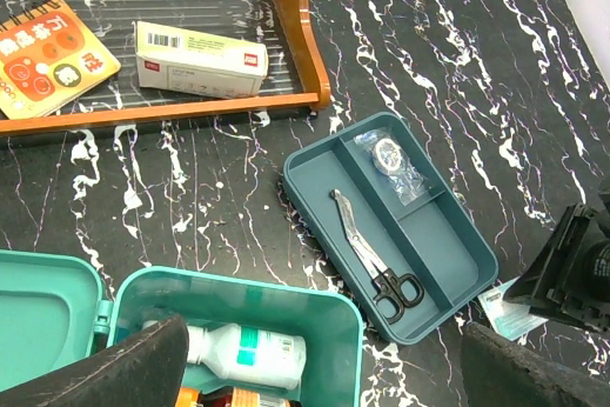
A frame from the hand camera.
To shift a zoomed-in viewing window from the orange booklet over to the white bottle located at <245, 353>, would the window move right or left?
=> right
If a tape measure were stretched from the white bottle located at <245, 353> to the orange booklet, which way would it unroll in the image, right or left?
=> left
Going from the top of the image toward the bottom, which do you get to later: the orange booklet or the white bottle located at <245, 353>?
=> the white bottle
